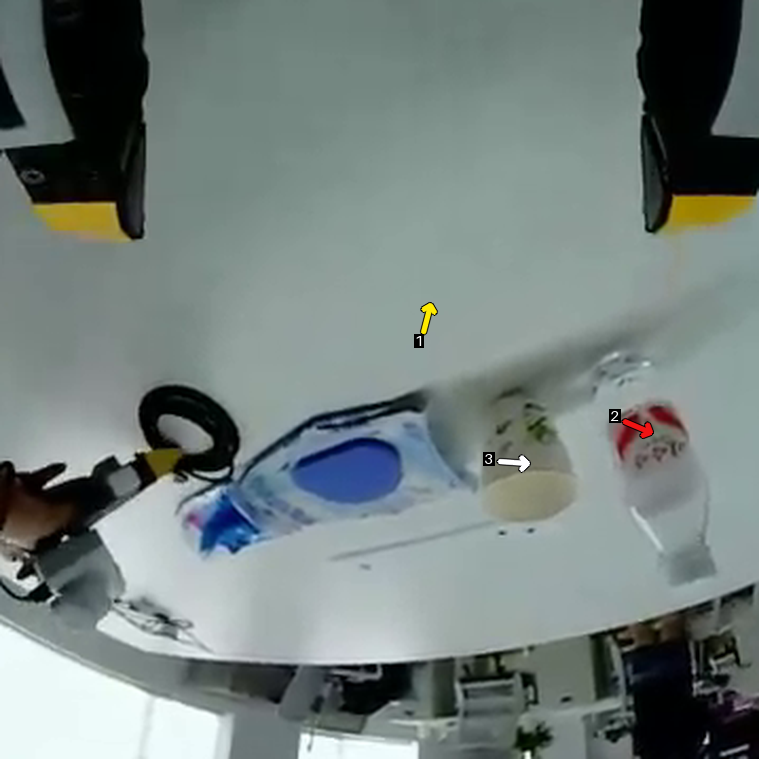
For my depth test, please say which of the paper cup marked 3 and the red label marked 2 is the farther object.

The paper cup

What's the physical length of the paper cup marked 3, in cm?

9.5 centimeters

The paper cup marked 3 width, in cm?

6.0 centimeters

